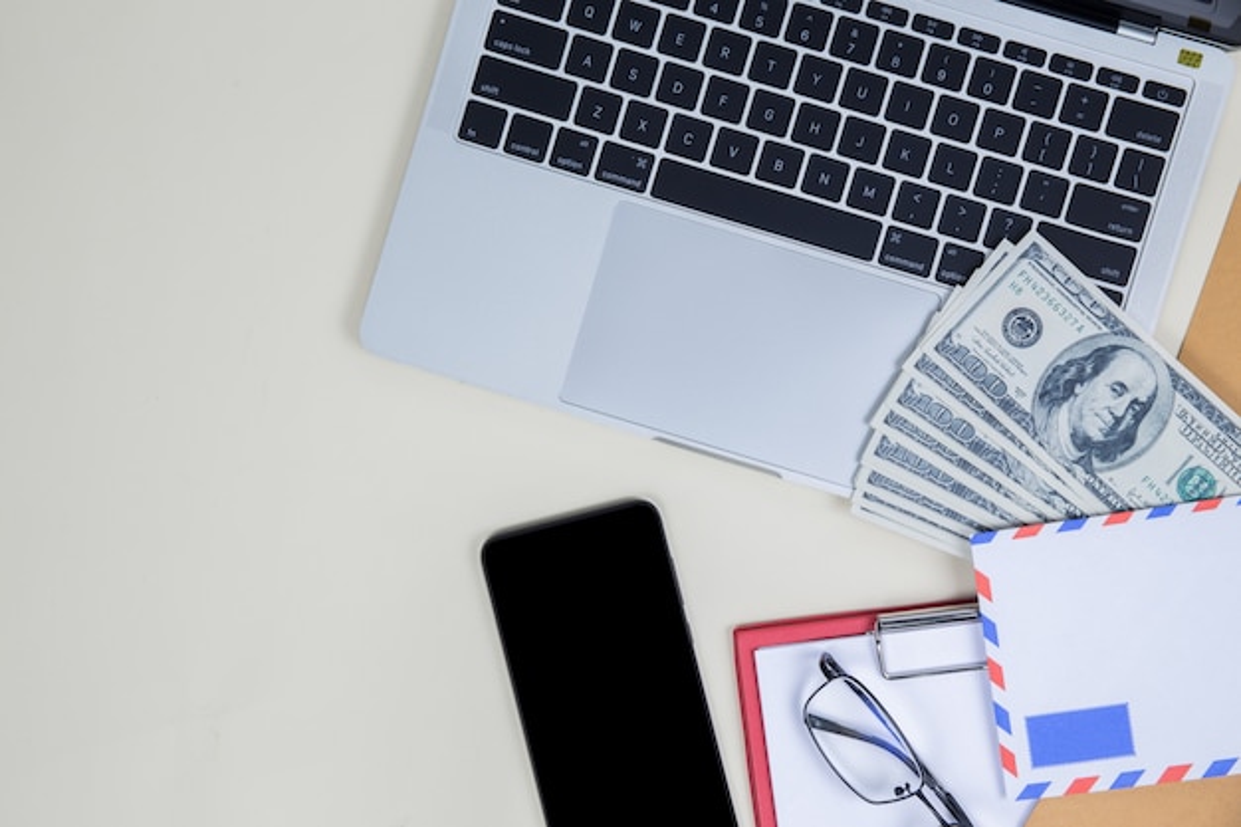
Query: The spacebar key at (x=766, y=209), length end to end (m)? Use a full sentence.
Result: The span of the spacebar key at (x=766, y=209) along its longest direction is 0.093 m.
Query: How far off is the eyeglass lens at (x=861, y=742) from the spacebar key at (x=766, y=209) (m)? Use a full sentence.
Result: The eyeglass lens at (x=861, y=742) lies at a distance from the spacebar key at (x=766, y=209) of about 0.220 m.
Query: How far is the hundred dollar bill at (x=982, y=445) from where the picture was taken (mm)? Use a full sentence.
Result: The range from the camera to the hundred dollar bill at (x=982, y=445) is 768 mm.
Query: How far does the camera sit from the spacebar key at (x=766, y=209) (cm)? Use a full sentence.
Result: From where the picture was taken, the spacebar key at (x=766, y=209) is about 76.1 cm away.
